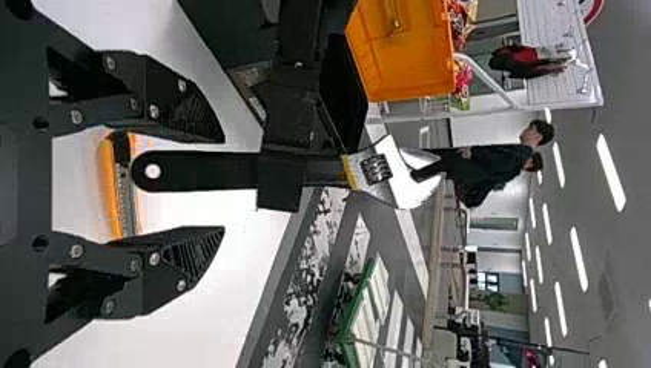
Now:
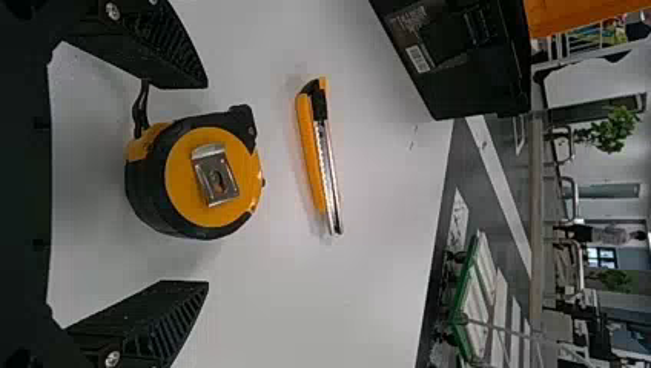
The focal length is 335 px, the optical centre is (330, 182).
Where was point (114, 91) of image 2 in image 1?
out of view
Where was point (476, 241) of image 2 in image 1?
[372, 264]
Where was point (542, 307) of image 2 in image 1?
[434, 326]
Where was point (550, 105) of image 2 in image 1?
[454, 143]
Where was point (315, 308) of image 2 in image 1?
[99, 327]
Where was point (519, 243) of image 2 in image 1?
[417, 266]
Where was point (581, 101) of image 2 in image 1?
[477, 144]
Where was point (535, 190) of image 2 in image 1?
[435, 219]
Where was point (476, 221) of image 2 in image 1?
[376, 245]
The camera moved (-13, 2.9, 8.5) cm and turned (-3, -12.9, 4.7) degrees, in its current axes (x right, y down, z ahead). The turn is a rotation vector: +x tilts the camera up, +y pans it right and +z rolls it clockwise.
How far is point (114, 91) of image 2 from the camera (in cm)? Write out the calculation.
In image 1: out of view, so can't triangulate
Depth ≈ 18.8 cm
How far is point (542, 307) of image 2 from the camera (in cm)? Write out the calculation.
In image 1: (434, 326)
Lens distortion: small
With the camera's turn undone = (434, 326) rotated by (3, 12.9, -4.7) degrees = (533, 307)
Parallax in x = 533 - 542 = -9 px, too small to triangulate
Depth ≈ 577.5 cm
